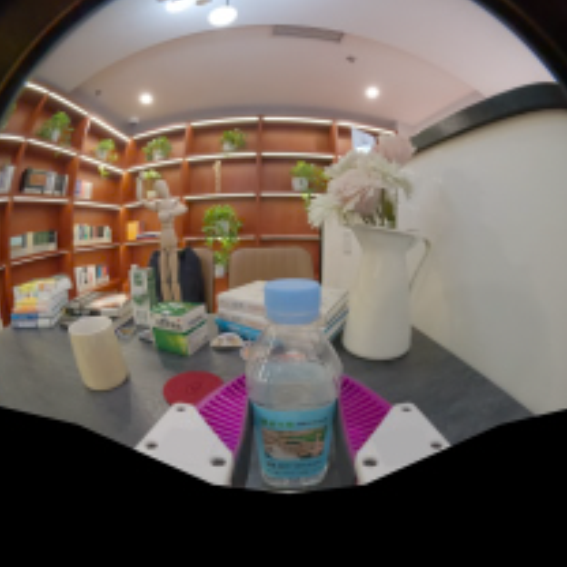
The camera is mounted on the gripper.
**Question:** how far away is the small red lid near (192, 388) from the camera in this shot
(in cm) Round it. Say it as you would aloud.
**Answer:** twenty-eight centimetres

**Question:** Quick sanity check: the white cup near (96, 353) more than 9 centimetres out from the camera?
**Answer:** yes

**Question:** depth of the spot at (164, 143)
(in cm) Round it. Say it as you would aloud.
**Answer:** one hundred ninety-four centimetres

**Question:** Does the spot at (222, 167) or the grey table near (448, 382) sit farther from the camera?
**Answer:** the spot at (222, 167)

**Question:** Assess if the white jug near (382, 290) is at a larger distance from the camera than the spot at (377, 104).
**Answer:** no

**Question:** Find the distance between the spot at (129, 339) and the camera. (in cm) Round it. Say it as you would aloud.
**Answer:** forty-one centimetres

